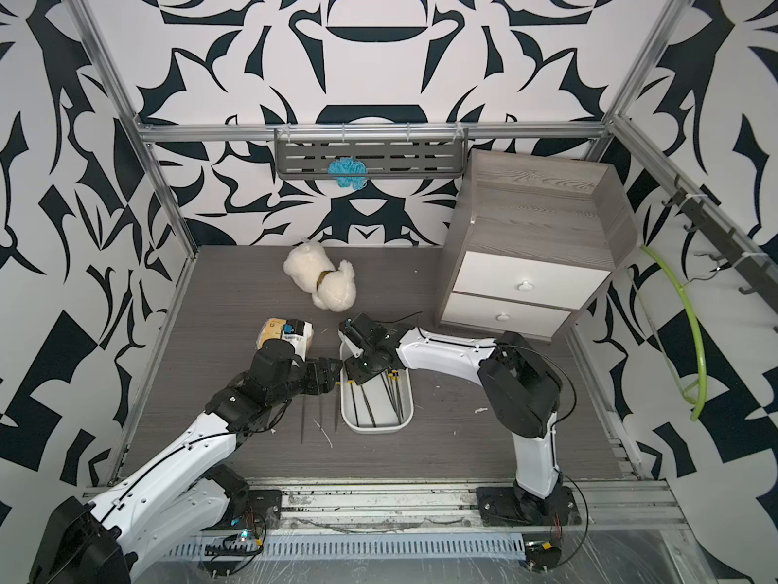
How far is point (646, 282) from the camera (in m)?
0.837
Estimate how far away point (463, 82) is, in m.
0.874
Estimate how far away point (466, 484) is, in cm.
79.8
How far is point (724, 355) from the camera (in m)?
0.666
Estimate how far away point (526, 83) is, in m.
0.875
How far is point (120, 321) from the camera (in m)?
0.906
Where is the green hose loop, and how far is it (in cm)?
(705, 366), 65.0 cm
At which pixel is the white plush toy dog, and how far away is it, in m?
(333, 288), 1.017 m
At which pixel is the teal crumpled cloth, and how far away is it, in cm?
(350, 165), 92.0 cm
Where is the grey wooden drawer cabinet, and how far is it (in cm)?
(529, 238), 81.1 cm
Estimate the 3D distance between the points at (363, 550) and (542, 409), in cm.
46.3
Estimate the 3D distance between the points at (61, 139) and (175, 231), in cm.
46.6
